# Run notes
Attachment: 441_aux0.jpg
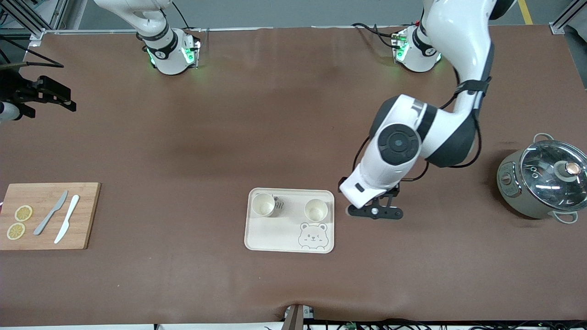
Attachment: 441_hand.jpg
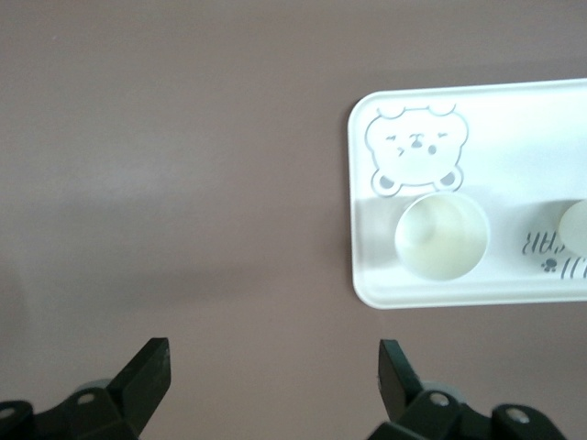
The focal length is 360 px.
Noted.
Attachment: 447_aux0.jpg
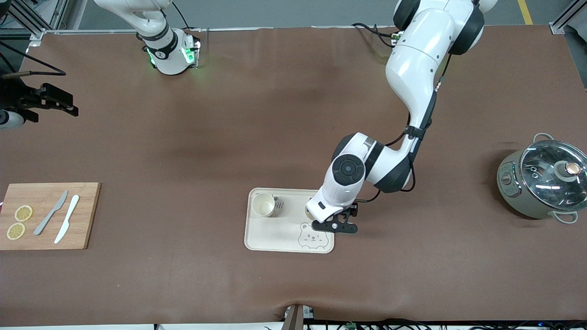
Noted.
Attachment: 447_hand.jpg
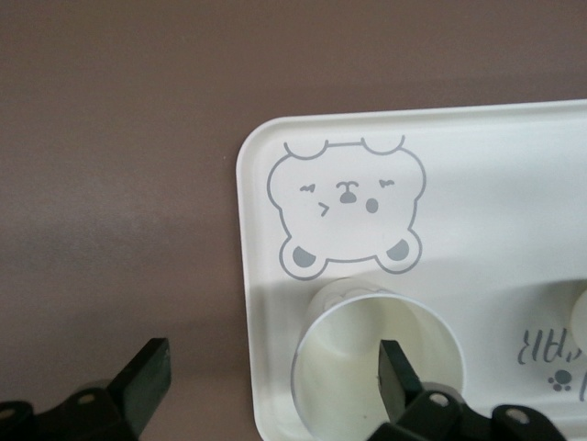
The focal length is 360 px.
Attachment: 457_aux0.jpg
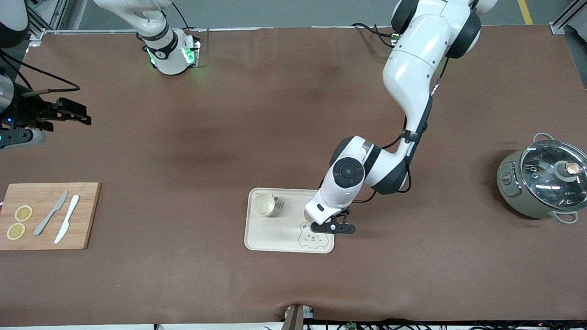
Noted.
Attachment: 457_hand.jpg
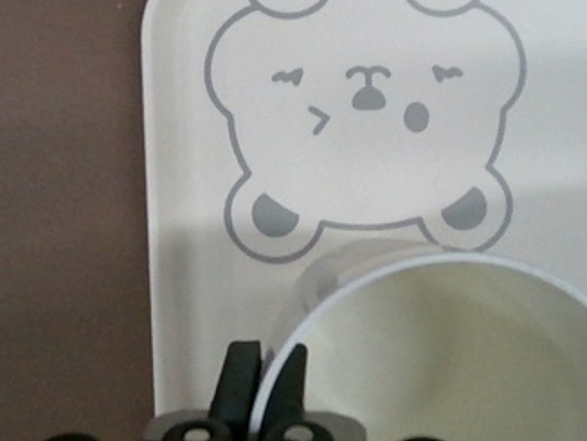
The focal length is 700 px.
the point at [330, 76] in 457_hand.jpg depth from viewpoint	22.1 cm
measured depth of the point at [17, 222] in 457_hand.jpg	22.7 cm
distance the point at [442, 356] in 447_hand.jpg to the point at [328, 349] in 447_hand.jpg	7.6 cm
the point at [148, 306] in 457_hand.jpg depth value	23.3 cm
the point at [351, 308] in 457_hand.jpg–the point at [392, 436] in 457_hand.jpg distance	4.2 cm
